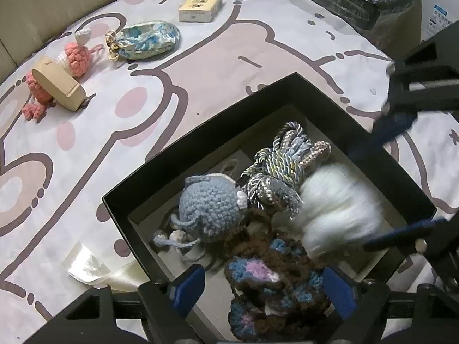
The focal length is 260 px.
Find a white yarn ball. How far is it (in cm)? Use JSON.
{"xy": [339, 212], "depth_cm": 17.5}
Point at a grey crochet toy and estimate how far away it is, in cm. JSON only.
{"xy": [212, 205], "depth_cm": 18.0}
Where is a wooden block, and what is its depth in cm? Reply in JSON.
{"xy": [58, 83], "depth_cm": 21.6}
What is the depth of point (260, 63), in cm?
30.8
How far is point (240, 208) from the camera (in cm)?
19.1
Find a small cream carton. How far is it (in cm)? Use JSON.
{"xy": [199, 7], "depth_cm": 31.4}
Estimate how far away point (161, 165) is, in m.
0.186
